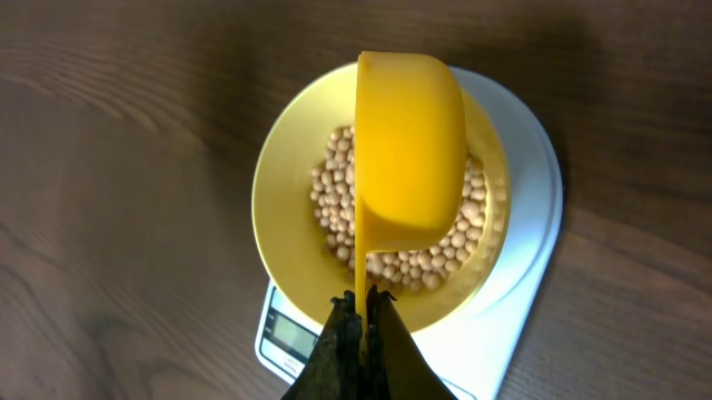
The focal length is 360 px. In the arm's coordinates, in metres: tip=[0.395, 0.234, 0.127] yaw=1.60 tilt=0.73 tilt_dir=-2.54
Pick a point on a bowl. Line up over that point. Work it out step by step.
Bowl: pixel (307, 273)
Where the gripper would land: (422, 303)
Gap right in the image ≈ -0.058 m
Gap up in the image ≈ 0.012 m
Image right, in the arm's axes = (cos(yaw), sin(yaw)) = (cos(1.60), sin(1.60)) = (-0.029, 1.000)
Image up, in the arm's axes = (-sin(yaw), cos(yaw)) = (-1.000, -0.029)
Move = gap right * image right + gap up * image up = -0.058 * (-0.029, 1.000) + 0.012 * (-1.000, -0.029) = (-0.010, -0.058) m
Goal = tip + move = (0.395, 0.234) + (-0.010, -0.058) = (0.385, 0.176) m
Distance to move = sqrt((-0.010)^2 + (-0.058)^2) = 0.059 m
Lined up before the move (within 0.02 m)? 0.059 >= 0.02, so no
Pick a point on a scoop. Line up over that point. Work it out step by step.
Scoop: pixel (412, 143)
Where the gripper would land: (422, 303)
Gap right in the image ≈ 0.017 m (as if seen from straight overhead; perspective puts the point's pixel left of the landing spot)
Gap up in the image ≈ 0.049 m
Image right, in the arm's axes = (cos(yaw), sin(yaw)) = (cos(1.60), sin(1.60)) = (-0.029, 1.000)
Image up, in the arm's axes = (-sin(yaw), cos(yaw)) = (-1.000, -0.029)
Move = gap right * image right + gap up * image up = 0.017 * (-0.029, 1.000) + 0.049 * (-1.000, -0.029) = (-0.049, 0.016) m
Goal = tip + move = (0.395, 0.234) + (-0.049, 0.016) = (0.346, 0.250) m
Distance to move = sqrt((-0.049)^2 + 0.016^2) = 0.052 m
Lined up before the move (within 0.02 m)? 0.052 >= 0.02, so no
